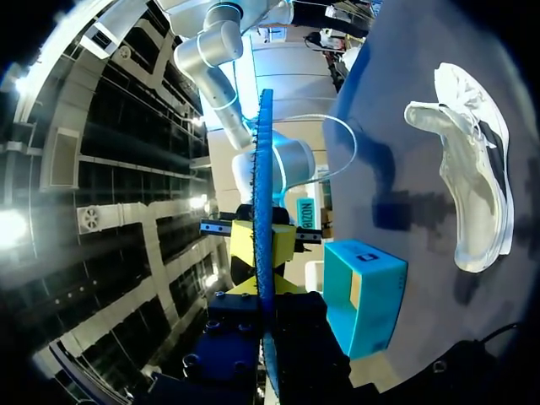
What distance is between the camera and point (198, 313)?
18.477 feet

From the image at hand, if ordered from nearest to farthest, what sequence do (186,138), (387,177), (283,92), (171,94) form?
(387,177)
(283,92)
(171,94)
(186,138)

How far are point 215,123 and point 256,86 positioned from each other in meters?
0.690

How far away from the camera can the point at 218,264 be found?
7.336 meters

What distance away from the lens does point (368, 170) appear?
20.74 inches

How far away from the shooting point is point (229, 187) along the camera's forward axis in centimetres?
230.7

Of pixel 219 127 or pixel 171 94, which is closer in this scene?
pixel 219 127

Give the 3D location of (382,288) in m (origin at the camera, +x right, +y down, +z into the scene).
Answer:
(0.269, 0.192, 0.326)

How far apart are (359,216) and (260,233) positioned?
2.131ft

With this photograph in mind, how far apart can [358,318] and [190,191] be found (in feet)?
21.190

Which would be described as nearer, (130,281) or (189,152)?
(130,281)

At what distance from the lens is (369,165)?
51.3 centimetres

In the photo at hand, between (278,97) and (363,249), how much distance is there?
7.166ft

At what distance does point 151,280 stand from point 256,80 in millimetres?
5038

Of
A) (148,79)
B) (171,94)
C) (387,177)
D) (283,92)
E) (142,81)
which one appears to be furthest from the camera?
(171,94)

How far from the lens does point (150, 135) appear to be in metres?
3.975

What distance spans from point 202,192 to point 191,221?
1.310 meters

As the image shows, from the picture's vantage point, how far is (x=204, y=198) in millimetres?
6832

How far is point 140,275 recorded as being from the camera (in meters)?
3.443

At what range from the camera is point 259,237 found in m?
0.081

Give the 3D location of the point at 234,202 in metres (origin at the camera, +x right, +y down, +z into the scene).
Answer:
(-0.448, -0.051, 2.362)

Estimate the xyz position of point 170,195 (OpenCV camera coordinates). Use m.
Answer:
(-3.057, -0.355, 4.943)

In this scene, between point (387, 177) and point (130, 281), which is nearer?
point (387, 177)
